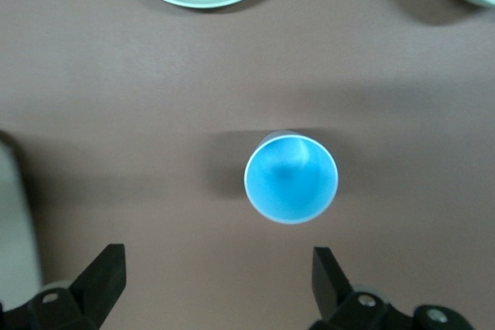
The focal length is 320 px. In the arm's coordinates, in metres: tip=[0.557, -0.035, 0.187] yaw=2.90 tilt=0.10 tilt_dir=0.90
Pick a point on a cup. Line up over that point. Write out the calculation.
Cup: at (290, 174)
Going straight down, the gripper lands at: (237, 169)
Gap right in the image ≈ 0.058 m
Gap up in the image ≈ -0.006 m
Image right, in the arm's axes = (cos(yaw), sin(yaw)) = (cos(2.90), sin(2.90)) = (-0.971, 0.239)
Image up, in the arm's axes = (-sin(yaw), cos(yaw)) = (-0.239, -0.971)
Move = gap right × image right + gap up × image up = 0.058 × (-0.971, 0.239) + (-0.006) × (-0.239, -0.971) = (-0.055, 0.020) m
Goal = tip + move = (0.557, -0.035) + (-0.055, 0.020) = (0.502, -0.015) m
Length of the move = √((-0.055)² + 0.020²) = 0.059 m
Lined up to begin with (within 0.02 m)? 0.059 ≥ 0.02, so no
